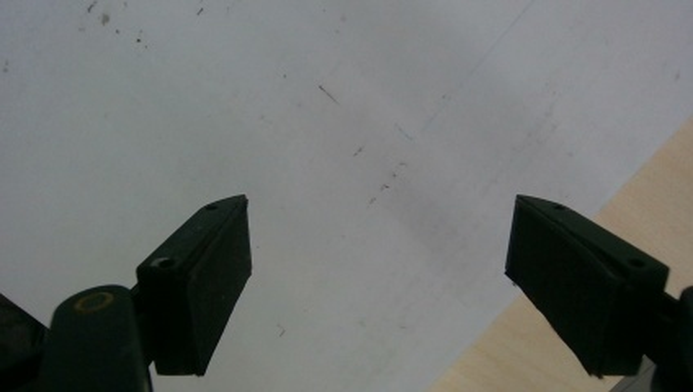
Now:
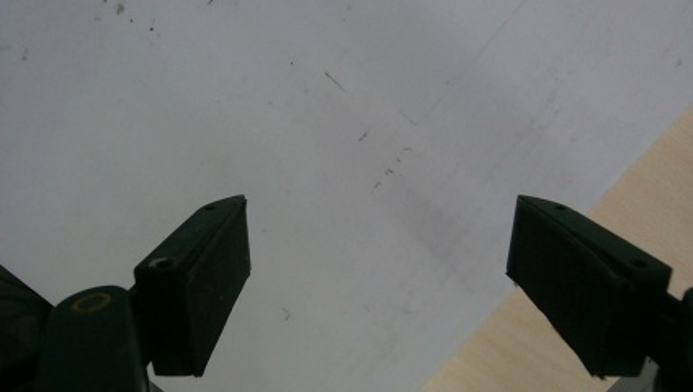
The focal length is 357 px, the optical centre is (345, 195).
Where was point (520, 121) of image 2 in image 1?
[517, 135]
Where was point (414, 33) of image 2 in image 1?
[410, 45]
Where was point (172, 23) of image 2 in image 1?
[160, 34]
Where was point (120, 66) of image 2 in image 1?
[106, 78]
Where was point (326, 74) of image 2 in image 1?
[320, 87]
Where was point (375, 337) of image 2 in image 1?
[370, 352]
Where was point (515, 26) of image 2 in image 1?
[513, 39]
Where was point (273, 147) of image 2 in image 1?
[266, 163]
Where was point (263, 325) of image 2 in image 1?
[258, 341]
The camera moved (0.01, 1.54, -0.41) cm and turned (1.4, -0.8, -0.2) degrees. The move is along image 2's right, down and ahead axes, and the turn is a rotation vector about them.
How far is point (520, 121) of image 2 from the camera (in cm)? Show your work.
Match in image 1: (517, 135)
Lens distortion: small
Corrected for the turn = (517, 135) rotated by (-1.4, 0.8, 0.2) degrees = (523, 144)
Parallax in y = 144 - 121 = 23 px
Pixels from centre = 144 - 195 = -51 px
Depth = (focal length × move down - pixels from centre × move ahead) / parallax = (357 × 1.54 - (-51) × (-0.41)) / 23 = (549.78 - 20.91) / 23 = 528.87 / 23 = 23.0 cm
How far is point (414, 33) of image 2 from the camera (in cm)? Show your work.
Match in image 1: (410, 45)
Lens distortion: small
Corrected for the turn = (410, 45) rotated by (-1.4, 0.8, 0.2) degrees = (415, 55)
Parallax in y = 55 - 33 = 22 px
Pixels from centre = 55 - 195 = -140 px
Depth = (focal length × move down - pixels from centre × move ahead) / parallax = (357 × 1.54 - (-140) × (-0.41)) / 22 = (549.78 - 57.4) / 22 = 492.38 / 22 = 22.4 cm
